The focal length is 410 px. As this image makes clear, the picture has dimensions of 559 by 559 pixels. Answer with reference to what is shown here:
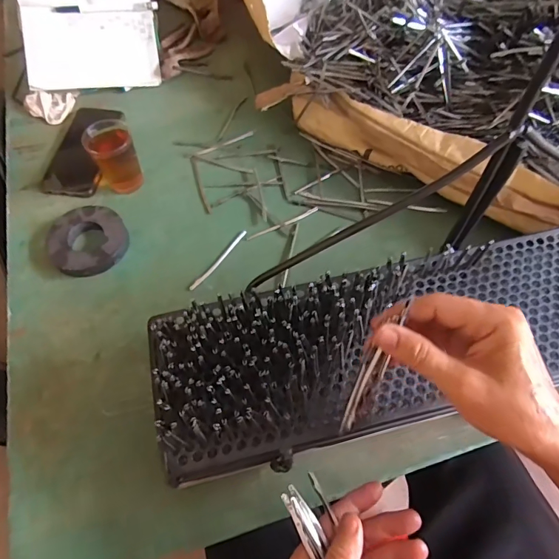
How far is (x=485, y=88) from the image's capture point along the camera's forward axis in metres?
0.502

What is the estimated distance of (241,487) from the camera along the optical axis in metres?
0.391

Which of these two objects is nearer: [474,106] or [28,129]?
[474,106]

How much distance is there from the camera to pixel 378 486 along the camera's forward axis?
31.3 cm

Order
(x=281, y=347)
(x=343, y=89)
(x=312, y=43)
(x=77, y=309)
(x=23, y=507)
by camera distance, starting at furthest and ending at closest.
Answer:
(x=312, y=43), (x=343, y=89), (x=77, y=309), (x=23, y=507), (x=281, y=347)

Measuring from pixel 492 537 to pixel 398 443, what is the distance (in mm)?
139

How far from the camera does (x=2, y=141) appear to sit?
0.618 metres

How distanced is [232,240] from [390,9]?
15.05 inches

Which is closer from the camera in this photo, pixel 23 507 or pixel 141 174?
pixel 23 507

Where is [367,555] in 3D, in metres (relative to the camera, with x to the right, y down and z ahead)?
(0.063, 0.197, 0.295)

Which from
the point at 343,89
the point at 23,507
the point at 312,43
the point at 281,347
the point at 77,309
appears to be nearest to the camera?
the point at 281,347

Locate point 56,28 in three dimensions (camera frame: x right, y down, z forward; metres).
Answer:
(-0.353, -0.397, 0.652)

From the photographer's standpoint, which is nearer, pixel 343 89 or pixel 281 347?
pixel 281 347

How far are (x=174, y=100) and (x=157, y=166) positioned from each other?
0.451 ft

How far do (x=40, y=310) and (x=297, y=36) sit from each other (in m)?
0.511

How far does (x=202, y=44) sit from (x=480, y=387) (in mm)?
717

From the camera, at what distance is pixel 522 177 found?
474mm

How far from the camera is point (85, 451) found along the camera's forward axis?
41.2 centimetres

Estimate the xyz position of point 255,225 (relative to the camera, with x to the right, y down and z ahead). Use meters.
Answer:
(-0.032, -0.071, 0.543)

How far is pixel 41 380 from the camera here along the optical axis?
443 millimetres

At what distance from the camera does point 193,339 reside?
1.114 ft

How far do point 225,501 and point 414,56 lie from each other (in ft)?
1.829

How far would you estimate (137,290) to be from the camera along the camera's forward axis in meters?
0.502
